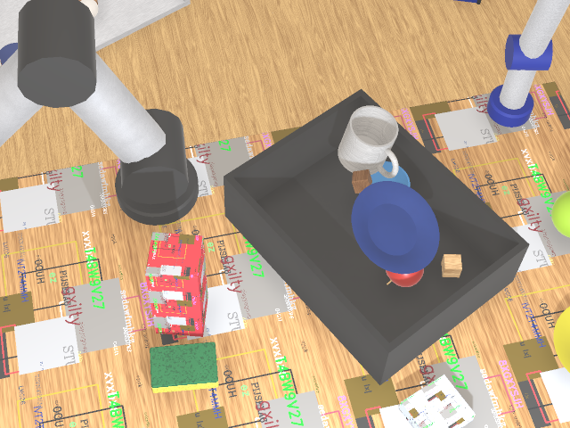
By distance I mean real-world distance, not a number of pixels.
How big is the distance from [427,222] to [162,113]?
1.543ft

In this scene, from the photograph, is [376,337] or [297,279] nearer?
[376,337]

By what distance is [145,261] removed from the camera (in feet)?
5.490

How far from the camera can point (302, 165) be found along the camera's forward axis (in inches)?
69.37

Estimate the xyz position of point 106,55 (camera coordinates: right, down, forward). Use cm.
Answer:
(-49.6, -43.9, 277.8)

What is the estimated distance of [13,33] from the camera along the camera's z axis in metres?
2.790

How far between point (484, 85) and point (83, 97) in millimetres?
1587

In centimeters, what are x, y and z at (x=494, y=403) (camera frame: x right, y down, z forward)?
(32.6, 29.4, 155.4)

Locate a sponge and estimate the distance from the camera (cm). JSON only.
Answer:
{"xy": [183, 367], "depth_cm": 154.3}

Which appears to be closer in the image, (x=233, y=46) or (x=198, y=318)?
(x=198, y=318)

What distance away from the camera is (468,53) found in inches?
111.07

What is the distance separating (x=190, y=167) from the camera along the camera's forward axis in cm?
173.8

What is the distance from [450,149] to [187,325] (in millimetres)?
594

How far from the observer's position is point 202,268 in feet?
4.934

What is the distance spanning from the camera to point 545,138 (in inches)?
72.34

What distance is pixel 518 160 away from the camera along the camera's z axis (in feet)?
5.932

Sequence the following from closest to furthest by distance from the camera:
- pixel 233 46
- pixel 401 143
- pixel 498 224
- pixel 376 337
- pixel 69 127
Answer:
pixel 376 337, pixel 498 224, pixel 401 143, pixel 69 127, pixel 233 46

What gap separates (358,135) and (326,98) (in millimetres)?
1023

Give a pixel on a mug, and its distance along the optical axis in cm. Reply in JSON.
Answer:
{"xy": [371, 132], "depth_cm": 169.8}
